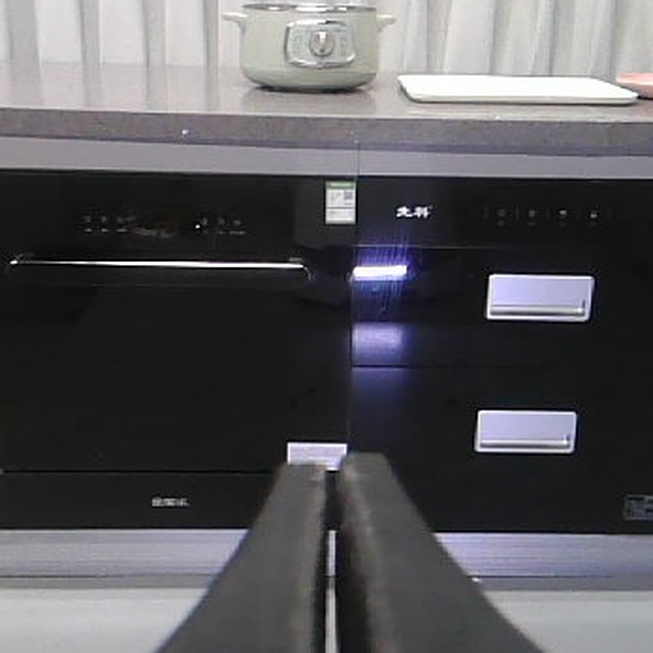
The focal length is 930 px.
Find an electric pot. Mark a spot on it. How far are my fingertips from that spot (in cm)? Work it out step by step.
Where the fingertips would meet: pixel (328, 516), depth ≈ 12.0 cm
Electric pot: pixel (298, 44), depth ≈ 152.4 cm
Forward = object depth - fingertip depth = 152.4 - 12.0 = 140.4 cm
Right of the fingertips ≈ -4.6 cm
Down from the fingertips ≈ -42.2 cm
Total distance = sqrt(forward^2 + right^2 + down^2) = sqrt(140.4^2 + (-4.6)^2 + (-42.2)^2) = 146.7 cm
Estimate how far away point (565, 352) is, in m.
1.503
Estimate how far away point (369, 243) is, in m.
1.430
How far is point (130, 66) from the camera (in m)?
1.855
